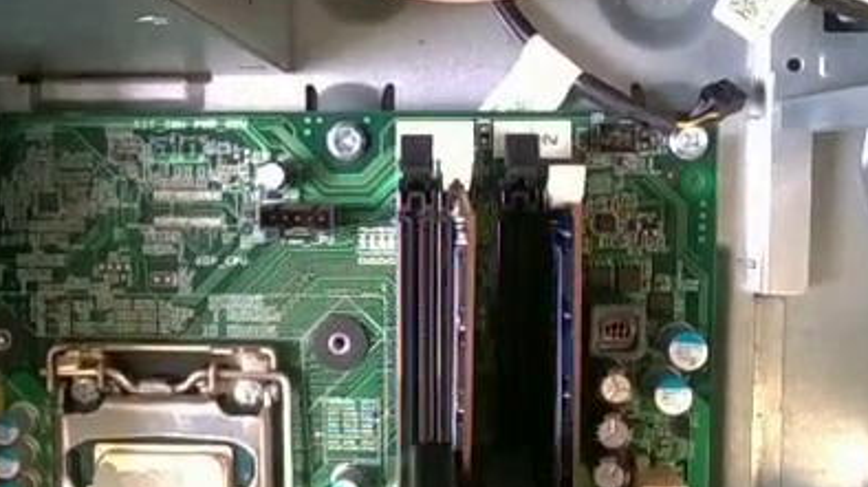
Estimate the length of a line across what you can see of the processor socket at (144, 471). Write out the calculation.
Real span ≈ 5.0 cm
Endpoints: (59, 478), (290, 461)
Apparent span = sqrt((290 - 59)^2 + (478 - 461)^2) = 232 px
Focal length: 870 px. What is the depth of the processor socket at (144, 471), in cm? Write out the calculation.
Distance = focal length * real span / apparent span = 870 * 5.0 / 232 = 18.8 cm
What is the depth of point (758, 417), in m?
0.200
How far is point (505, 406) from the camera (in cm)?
16.7
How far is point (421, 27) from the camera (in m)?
0.192
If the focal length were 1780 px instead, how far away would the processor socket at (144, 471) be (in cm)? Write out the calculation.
Distance = focal length * real span / apparent span = 1780 * 5.0 / 232 = 38.4 cm
